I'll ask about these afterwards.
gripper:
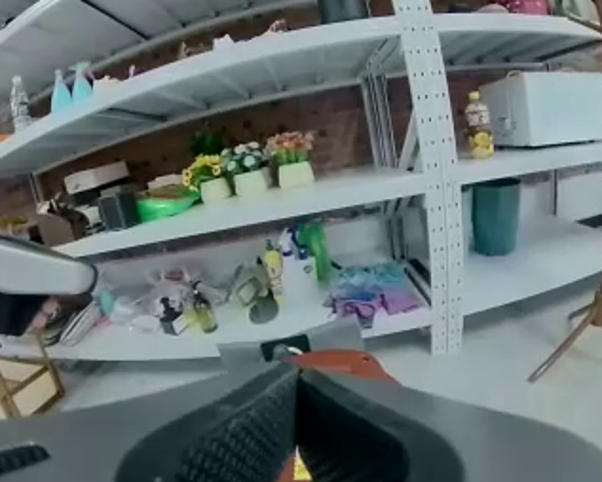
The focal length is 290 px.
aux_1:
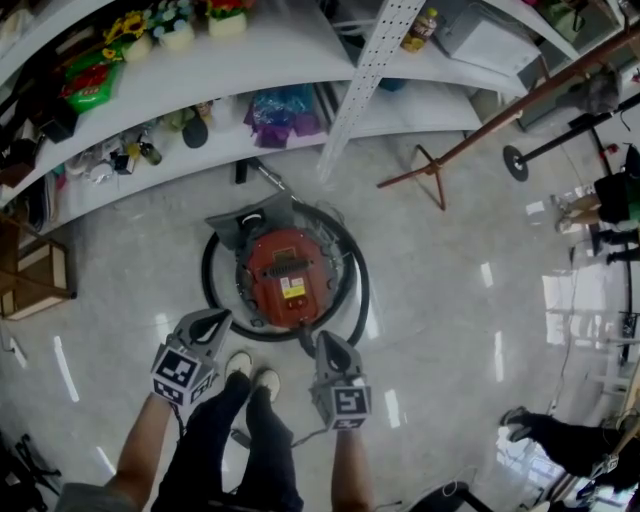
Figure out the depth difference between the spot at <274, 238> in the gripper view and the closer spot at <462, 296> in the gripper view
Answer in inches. 24.1
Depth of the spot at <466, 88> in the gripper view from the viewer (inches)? 47.2
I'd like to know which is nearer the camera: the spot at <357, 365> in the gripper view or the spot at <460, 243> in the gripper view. spot at <357, 365> in the gripper view
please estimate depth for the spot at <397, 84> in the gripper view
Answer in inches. 46.9
